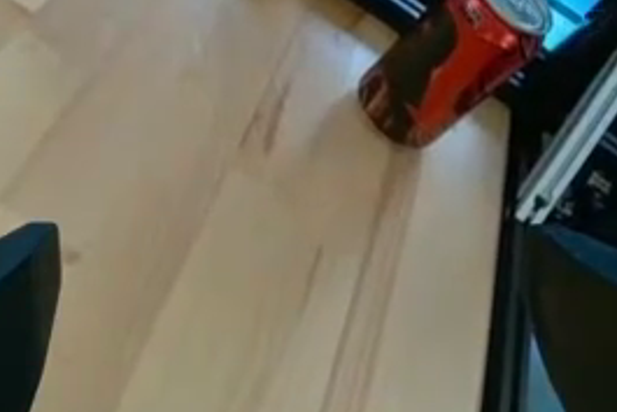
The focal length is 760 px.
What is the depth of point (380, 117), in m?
0.509
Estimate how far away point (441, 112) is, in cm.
48.6
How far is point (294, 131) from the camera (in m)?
0.478
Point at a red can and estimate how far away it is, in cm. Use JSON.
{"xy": [441, 68], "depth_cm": 46.3}
